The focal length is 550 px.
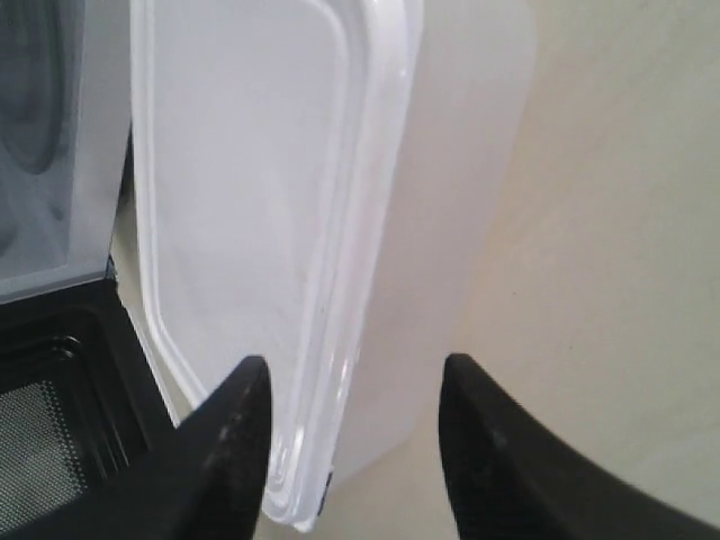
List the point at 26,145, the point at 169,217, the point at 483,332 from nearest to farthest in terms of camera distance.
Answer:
the point at 483,332, the point at 169,217, the point at 26,145

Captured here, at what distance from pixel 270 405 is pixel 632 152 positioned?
0.102 meters

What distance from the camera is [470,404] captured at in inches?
3.72

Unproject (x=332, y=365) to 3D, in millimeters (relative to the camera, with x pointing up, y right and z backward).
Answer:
(-32, -7, -147)

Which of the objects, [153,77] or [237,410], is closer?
[237,410]

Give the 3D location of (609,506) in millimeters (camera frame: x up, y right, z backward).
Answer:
(-31, 30, -66)

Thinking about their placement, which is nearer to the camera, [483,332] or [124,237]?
[483,332]

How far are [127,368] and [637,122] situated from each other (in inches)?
15.76

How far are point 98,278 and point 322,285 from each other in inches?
14.80

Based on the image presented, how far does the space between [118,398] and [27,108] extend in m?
0.212

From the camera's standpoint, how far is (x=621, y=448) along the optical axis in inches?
6.06

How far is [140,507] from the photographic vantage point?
0.213 feet

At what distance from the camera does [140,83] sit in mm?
198

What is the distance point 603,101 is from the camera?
13.7 cm

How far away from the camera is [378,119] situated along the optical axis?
0.369 ft

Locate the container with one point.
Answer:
(282, 203)

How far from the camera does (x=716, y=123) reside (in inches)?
4.69

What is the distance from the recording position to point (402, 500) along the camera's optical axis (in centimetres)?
24.4
